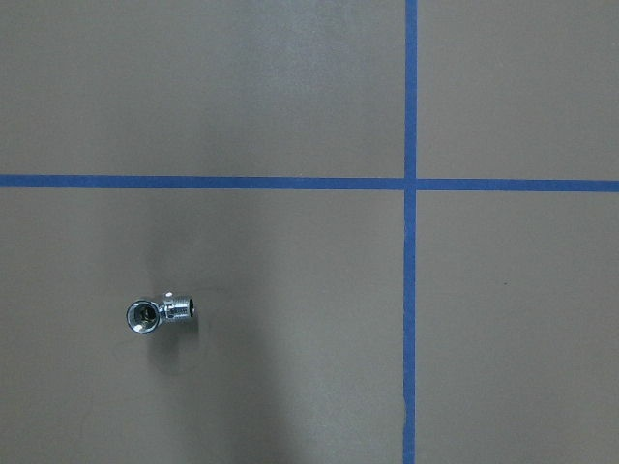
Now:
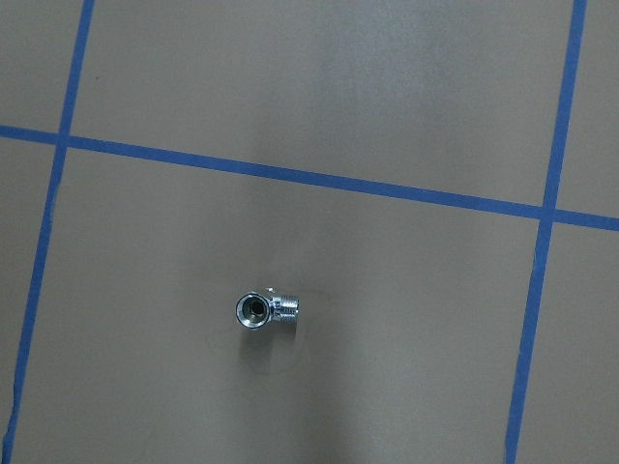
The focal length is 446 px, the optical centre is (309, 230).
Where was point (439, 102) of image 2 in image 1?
[300, 95]
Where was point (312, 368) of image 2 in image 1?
[220, 361]
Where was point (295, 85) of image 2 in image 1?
[162, 95]
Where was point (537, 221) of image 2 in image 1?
[402, 192]
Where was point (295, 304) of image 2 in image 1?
[187, 304]
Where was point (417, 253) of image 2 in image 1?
[300, 238]
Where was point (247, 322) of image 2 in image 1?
[139, 328]
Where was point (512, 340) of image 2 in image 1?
[396, 303]
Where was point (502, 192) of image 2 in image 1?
[368, 170]
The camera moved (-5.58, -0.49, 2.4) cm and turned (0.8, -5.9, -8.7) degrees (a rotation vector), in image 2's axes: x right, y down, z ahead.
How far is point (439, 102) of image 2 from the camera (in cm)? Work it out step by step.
In image 1: (300, 95)
Lens distortion: small
With the camera's turn undone = (300, 95) rotated by (-0.8, 5.9, 8.7) degrees = (366, 105)
Parallax in x = 366 − 439 = -73 px
Pixels from centre = 366 − 309 = 57 px
Depth = (focal length × move right − pixels from centre × move ahead) ÷ parallax = (446 × (-5.58) − 57 × 2.4) ÷ (-73) = (-2488.68 − 136.8) ÷ (-73) = -2625.48 ÷ (-73) = 36.0 cm
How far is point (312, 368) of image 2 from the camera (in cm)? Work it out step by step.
In image 1: (220, 361)
Lens distortion: small
With the camera's turn undone = (220, 361) rotated by (-0.8, 5.9, 8.7) degrees = (248, 354)
Parallax in x = 248 − 312 = -64 px
Pixels from centre = 248 − 309 = -61 px
Depth = (focal length × move right − pixels from centre × move ahead) ÷ parallax = (446 × (-5.58) − (-61) × 2.4) ÷ (-64) = (-2488.68 − (-146.4)) ÷ (-64) = -2342.28 ÷ (-64) = 36.6 cm
